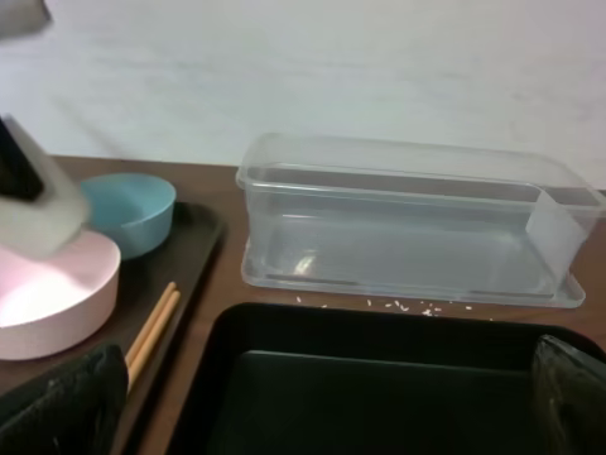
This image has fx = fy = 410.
Quick one: depth of the spot at pixel 41,190, in metres?
0.264

How much farther off is the spot at pixel 139,62 than the cup at pixel 39,207, in metres?
0.292

Kindly provide the distance between the spot at pixel 210,92 and the cup at pixel 39,207. I need it in metres.
0.357

What's the depth of the spot at pixel 94,300 in this frame, in metres?
0.297

Estimate the distance from the camera to the spot at pixel 159,175. I need it in metres.
0.586

